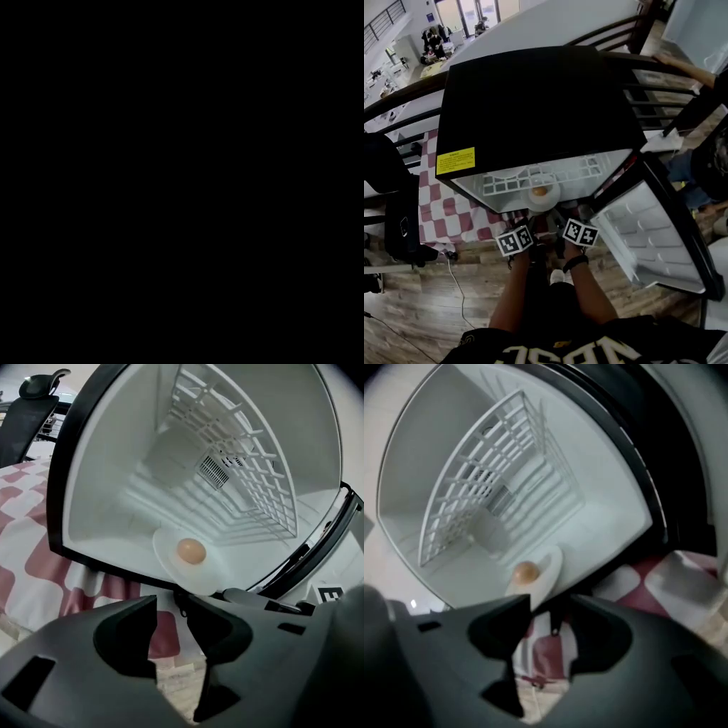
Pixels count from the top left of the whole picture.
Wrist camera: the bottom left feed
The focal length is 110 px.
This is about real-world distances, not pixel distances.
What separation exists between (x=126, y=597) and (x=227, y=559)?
29.3 centimetres

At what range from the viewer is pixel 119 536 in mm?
130

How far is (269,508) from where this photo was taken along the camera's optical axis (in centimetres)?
22.2

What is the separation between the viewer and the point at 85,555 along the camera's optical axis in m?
0.091

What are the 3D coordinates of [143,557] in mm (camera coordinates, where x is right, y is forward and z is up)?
(-52, 141, -15)

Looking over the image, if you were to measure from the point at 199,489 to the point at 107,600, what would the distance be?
0.303 metres

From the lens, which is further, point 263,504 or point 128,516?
point 263,504

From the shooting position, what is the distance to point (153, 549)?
0.527 feet

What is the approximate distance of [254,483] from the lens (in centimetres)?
18.4

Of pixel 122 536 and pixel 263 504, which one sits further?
pixel 263 504

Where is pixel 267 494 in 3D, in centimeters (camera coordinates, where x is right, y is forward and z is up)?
(17.6, 17.8, 10.4)

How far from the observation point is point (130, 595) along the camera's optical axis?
0.137 m

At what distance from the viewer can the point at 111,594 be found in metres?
0.118

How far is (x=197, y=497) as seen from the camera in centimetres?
27.6

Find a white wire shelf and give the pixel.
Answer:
(244, 471)

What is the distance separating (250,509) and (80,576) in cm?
43.8

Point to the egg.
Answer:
(191, 550)

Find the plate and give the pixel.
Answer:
(213, 572)

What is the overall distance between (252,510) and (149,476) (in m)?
0.319
